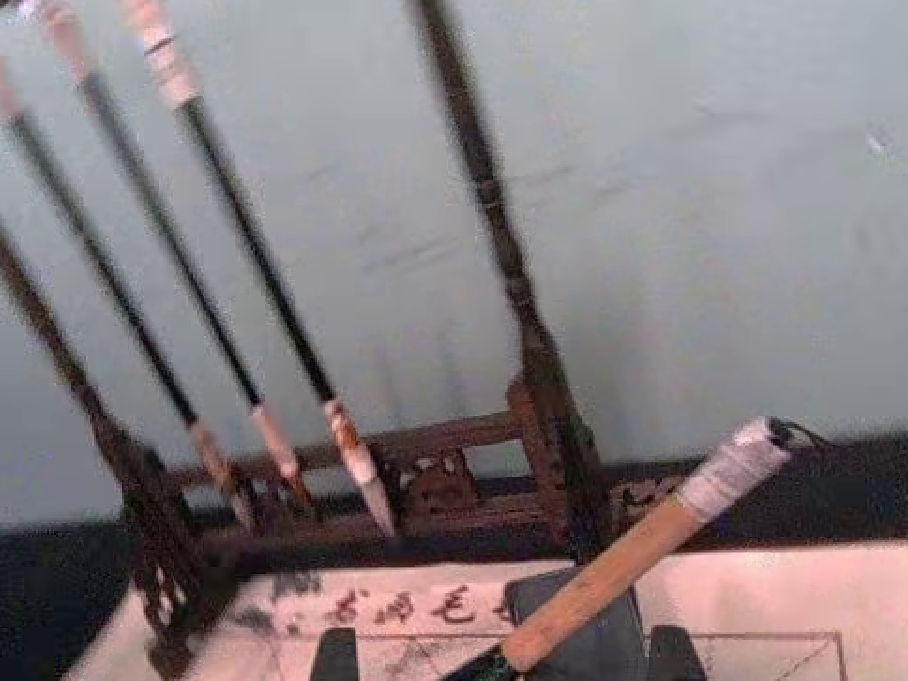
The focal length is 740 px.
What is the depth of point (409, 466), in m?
0.36
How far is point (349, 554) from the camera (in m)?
0.47
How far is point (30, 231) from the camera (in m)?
0.52
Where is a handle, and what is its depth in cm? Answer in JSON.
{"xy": [751, 454], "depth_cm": 20.8}
